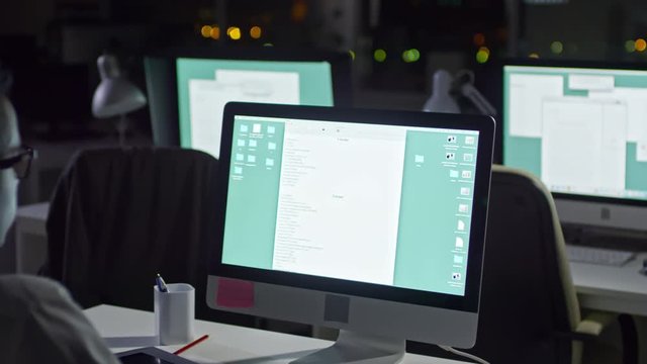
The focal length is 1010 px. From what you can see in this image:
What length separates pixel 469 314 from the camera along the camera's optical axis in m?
1.74

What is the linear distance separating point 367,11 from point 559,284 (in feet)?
14.6

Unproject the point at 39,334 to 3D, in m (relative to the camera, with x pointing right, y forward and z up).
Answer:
(-0.22, 0.78, -0.12)

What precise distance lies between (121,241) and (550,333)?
1.09 m

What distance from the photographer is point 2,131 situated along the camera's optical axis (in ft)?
8.18

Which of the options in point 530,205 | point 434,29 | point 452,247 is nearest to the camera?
point 452,247

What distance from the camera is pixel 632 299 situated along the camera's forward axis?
263 cm

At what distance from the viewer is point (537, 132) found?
3.18 meters

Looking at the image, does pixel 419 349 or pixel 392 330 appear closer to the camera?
pixel 392 330

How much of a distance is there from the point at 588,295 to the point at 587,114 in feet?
2.12

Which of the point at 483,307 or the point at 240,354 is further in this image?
the point at 483,307

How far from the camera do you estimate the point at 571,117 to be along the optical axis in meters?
3.10

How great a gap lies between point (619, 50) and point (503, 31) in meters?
0.65

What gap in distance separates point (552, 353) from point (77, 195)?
1.23 meters

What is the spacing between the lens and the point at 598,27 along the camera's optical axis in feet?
18.8

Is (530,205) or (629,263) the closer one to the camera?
(530,205)

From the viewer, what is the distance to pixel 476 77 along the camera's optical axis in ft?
17.2

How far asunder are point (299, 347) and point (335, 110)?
18.2 inches

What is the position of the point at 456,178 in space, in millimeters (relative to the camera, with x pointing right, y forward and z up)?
(232, 1765, 6)

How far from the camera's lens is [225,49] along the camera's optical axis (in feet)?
10.6

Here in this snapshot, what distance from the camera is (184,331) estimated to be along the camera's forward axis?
1948 millimetres

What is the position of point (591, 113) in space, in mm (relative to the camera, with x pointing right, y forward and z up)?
(813, 3061, 207)

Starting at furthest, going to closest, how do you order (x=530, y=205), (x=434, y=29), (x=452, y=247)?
(x=434, y=29)
(x=530, y=205)
(x=452, y=247)
